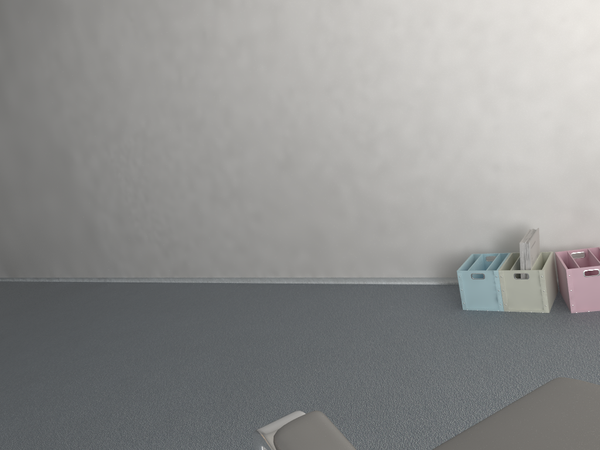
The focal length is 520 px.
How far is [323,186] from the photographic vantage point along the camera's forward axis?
121 inches

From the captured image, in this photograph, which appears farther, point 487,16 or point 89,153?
point 89,153

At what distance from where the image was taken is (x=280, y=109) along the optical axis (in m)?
3.09

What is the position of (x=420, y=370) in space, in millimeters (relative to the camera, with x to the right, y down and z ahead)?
(459, 552, 1971)

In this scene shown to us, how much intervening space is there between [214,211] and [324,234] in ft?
2.94

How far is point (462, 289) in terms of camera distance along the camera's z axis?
2397 mm

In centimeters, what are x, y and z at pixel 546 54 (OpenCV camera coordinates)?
(107, -74, 225)

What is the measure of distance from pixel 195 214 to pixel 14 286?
8.95 ft

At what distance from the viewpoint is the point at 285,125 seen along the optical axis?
10.2 ft

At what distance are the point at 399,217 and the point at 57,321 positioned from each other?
2.52 metres

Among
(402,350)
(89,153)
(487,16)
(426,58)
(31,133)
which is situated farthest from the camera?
(31,133)

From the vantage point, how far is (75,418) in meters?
2.20

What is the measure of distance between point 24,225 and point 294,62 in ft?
11.9

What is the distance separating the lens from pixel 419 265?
9.42ft

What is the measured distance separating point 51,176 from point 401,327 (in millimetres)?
3635

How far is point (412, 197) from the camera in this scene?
278cm

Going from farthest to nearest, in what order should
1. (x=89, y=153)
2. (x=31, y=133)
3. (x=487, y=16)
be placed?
(x=31, y=133) → (x=89, y=153) → (x=487, y=16)

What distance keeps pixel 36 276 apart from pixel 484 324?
15.3 ft

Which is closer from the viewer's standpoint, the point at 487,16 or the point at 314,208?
the point at 487,16

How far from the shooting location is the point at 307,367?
2198 millimetres

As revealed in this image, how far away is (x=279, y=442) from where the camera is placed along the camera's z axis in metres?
0.38

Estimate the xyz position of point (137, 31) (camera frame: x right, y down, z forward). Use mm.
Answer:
(-1115, -1324, 3563)

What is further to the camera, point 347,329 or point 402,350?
point 347,329
